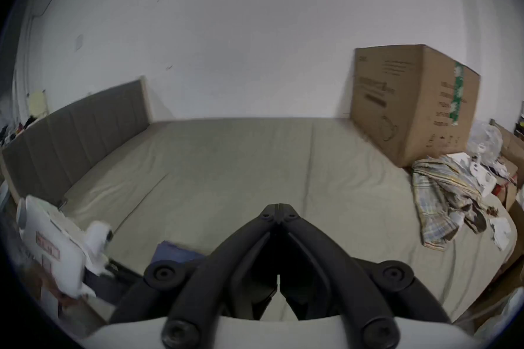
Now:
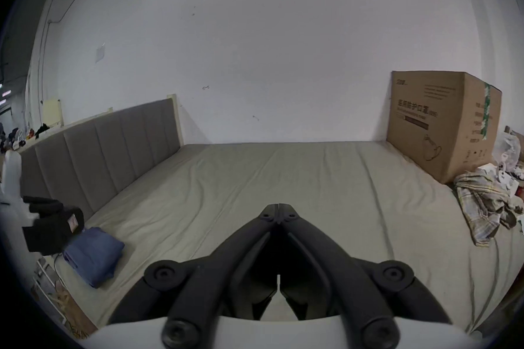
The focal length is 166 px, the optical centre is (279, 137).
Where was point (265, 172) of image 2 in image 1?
[212, 145]
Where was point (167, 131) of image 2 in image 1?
[136, 110]
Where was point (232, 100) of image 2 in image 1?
[193, 78]
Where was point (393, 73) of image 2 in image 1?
[356, 50]
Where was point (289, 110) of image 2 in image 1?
[246, 86]
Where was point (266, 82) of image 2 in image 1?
[224, 59]
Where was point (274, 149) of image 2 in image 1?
[230, 124]
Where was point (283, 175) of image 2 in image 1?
[226, 147]
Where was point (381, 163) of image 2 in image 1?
[332, 140]
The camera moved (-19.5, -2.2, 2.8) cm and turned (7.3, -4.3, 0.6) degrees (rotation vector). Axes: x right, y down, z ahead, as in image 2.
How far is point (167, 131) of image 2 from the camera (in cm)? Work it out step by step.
Same point in image 1: (136, 110)
Lens distortion: too large to triangulate
Estimated depth ≈ 93.4 cm
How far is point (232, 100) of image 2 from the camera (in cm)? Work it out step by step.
Same point in image 1: (193, 78)
Lens distortion: too large to triangulate
Estimated depth ≈ 102.7 cm
